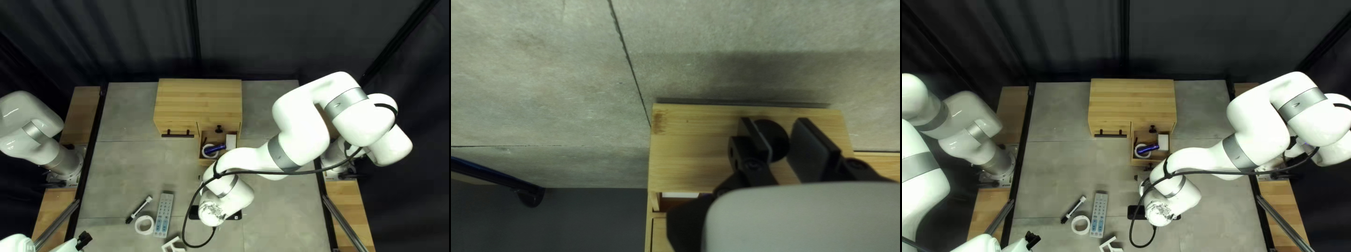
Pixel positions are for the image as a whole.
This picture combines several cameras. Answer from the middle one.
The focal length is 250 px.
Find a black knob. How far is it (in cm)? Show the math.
Location: (773, 139)
Edges: (767, 119), (783, 157)
Size in the image = sqrt((783 - 767)^2 + (157 - 119)^2) = 41 px
Real size ≈ 2.7 cm
Distance from the camera = focal length * real size / size in the image = 250 * 2.7 / 41 = 16.5 cm
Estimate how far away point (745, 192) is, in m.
0.08
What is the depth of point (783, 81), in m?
0.18
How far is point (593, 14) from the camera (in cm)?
12.9
